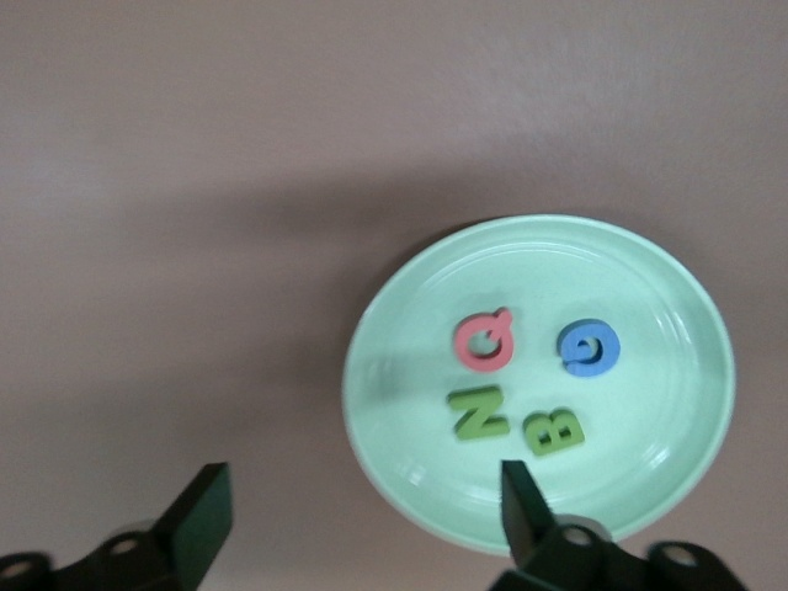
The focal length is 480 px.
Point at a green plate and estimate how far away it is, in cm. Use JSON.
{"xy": [642, 434], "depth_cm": 26.7}
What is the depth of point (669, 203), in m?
0.235
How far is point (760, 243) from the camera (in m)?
0.236
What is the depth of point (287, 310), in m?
0.271
